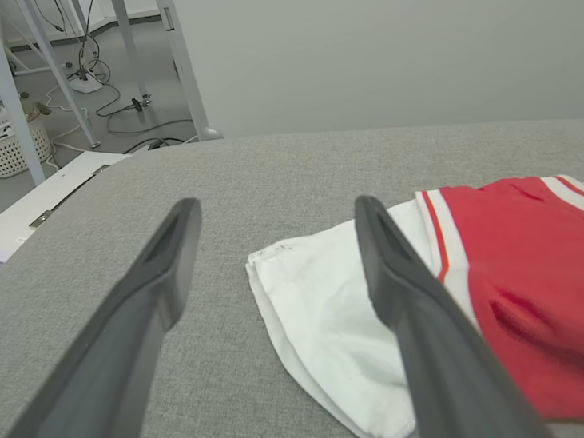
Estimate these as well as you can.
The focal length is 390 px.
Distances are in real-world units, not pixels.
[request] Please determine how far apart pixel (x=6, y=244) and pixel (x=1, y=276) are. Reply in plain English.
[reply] 15.9 in or so.
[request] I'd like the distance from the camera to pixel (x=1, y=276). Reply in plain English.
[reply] It's roughly 11.8 in from the lens.
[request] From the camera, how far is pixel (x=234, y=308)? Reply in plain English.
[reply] About 9.0 in from the camera.
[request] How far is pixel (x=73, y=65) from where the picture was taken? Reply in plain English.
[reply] The camera is 79.5 in from pixel (x=73, y=65).
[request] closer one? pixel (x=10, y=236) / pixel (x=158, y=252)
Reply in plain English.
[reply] I'd say pixel (x=158, y=252).
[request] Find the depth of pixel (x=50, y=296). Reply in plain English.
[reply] Somewhere near 10.3 in.
